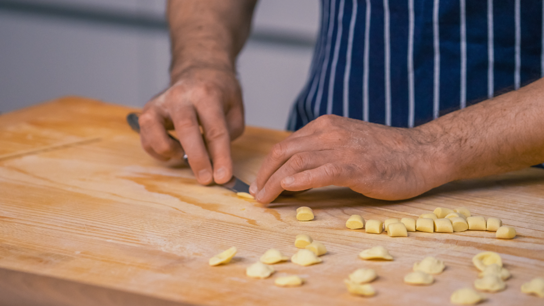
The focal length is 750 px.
The longest visible dimension of the pasta dough piece at 429,266 is 1 inch.
Judging from the image, the small dough nugget at 376,254 is about 1 inch long.
The distance between the lens and the knife is 28 inches.
